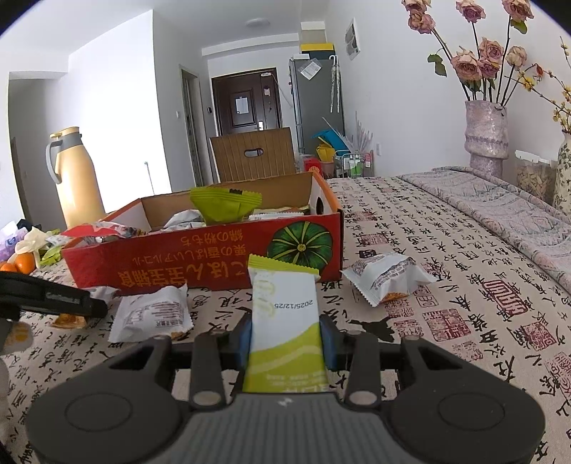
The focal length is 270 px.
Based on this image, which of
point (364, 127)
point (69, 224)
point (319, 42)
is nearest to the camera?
point (69, 224)

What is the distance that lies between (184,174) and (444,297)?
11.039ft

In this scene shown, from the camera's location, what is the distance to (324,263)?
0.799 ft

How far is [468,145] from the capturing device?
542mm

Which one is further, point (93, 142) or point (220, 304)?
point (93, 142)

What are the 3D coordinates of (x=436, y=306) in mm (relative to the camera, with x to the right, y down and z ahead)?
(128, 42, 200)

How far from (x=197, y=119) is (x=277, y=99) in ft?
4.877

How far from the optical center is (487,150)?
484mm

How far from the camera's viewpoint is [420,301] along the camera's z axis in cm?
21.0

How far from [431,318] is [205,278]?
0.209 metres

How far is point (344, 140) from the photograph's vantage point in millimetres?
2264

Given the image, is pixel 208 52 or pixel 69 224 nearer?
pixel 69 224

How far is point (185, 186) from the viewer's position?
10.000 feet

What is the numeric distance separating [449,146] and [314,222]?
1.011 m

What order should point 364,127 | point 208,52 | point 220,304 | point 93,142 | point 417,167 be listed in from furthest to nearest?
point 208,52
point 93,142
point 364,127
point 417,167
point 220,304

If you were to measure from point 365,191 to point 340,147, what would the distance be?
2.185m

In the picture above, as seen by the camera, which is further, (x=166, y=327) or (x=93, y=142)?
(x=93, y=142)

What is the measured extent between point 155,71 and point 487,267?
10.423 feet

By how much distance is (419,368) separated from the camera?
0.215 feet

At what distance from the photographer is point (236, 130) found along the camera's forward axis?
14.316 ft

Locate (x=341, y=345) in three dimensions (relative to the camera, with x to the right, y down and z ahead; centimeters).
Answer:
(2.1, 3.3, 9.6)

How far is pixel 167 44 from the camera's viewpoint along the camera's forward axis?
2193 mm

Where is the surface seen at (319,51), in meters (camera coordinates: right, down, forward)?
(0.387, -2.454, 2.433)
